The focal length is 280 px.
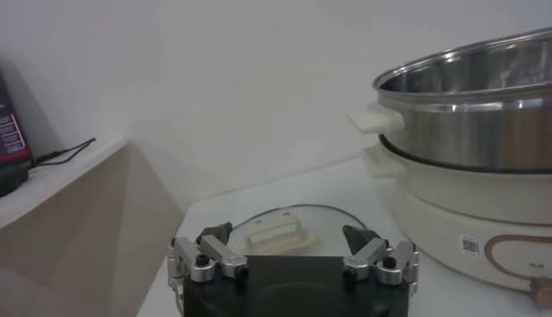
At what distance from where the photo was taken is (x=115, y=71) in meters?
0.591

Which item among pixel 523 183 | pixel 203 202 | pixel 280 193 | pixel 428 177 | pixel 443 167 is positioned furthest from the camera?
pixel 203 202

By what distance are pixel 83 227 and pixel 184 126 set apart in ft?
1.268

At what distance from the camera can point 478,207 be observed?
266mm

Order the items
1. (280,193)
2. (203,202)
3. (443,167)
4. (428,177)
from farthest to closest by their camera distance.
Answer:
(203,202)
(280,193)
(428,177)
(443,167)

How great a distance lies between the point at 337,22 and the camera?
57.2cm

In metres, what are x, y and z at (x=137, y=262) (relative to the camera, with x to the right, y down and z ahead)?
(-0.378, 0.278, 0.760)

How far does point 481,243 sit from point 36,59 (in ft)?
2.671

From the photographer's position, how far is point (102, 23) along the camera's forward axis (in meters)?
0.558

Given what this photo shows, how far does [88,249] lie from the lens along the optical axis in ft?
2.420

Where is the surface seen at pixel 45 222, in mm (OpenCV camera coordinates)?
(-584, 159, 706)

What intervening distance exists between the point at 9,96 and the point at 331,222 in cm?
69.8

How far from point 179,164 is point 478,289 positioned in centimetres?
59.2

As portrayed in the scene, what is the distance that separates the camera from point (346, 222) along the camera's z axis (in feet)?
1.529

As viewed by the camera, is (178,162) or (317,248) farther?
(178,162)

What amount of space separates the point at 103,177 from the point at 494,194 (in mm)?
737

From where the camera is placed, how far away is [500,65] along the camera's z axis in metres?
0.404

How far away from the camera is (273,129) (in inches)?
25.47

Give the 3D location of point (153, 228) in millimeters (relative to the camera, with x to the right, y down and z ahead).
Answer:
(-318, 178, 727)

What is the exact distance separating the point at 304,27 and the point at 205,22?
0.653 ft

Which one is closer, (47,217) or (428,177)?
(428,177)

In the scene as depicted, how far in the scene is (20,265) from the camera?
2.440 feet

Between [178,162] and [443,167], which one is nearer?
[443,167]
